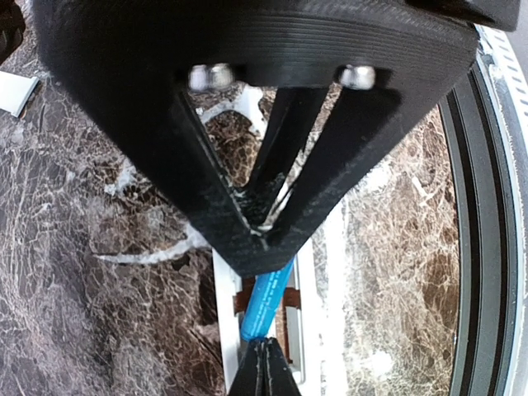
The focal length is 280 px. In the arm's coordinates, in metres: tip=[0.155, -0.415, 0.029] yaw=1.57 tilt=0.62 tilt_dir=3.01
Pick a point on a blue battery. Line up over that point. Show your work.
Blue battery: at (270, 285)
Going straight down, the gripper lands at: (259, 335)
Gap right in the image ≈ 0.002 m
Gap up in the image ≈ 0.025 m
Image right, in the arm's axes = (cos(yaw), sin(yaw)) = (cos(1.57), sin(1.57)) = (0.001, 1.000)
Image up, in the arm's axes = (-sin(yaw), cos(yaw)) = (-1.000, 0.001)
Move = gap right * image right + gap up * image up = 0.002 * (0.001, 1.000) + 0.025 * (-1.000, 0.001) = (-0.025, 0.002) m
Target = tip + move = (0.155, -0.415) + (-0.025, 0.002) = (0.130, -0.413) m
Length of the move = sqrt((-0.025)^2 + 0.002^2) = 0.025 m
Lined up to begin with (within 0.02 m)? 0.025 >= 0.02, so no
